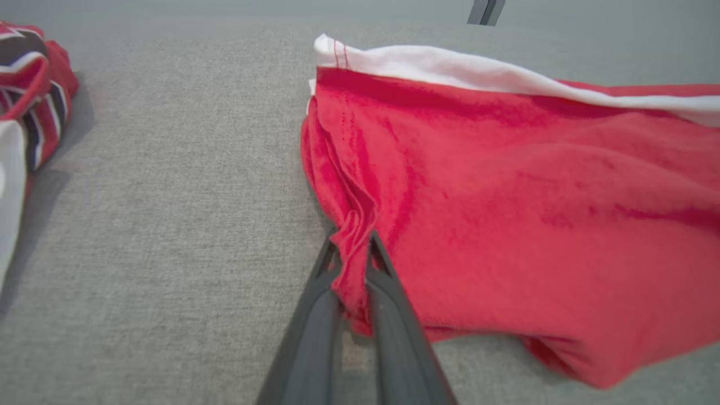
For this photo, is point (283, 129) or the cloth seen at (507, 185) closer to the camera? cloth seen at (507, 185)
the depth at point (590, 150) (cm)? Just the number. 12.3
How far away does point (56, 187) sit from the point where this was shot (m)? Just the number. 0.124
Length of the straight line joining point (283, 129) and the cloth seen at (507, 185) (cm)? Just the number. 11.7
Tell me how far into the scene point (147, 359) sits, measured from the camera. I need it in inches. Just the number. 3.6
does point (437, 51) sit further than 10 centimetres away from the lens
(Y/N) Y
